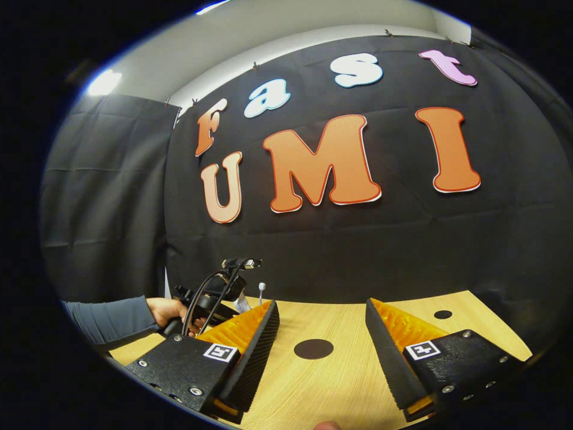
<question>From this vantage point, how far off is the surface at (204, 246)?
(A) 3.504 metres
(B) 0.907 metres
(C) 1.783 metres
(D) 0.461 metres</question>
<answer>(B) 0.907 metres</answer>
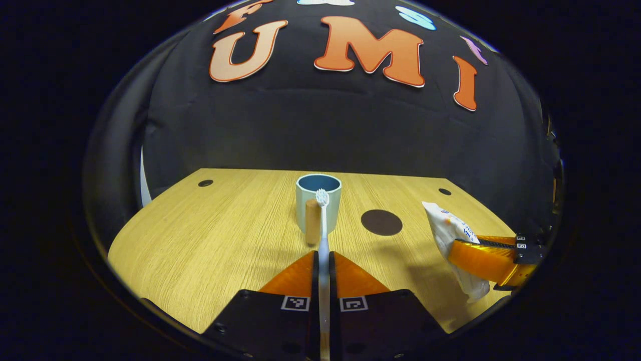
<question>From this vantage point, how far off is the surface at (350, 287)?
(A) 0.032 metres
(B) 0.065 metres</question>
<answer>(B) 0.065 metres</answer>
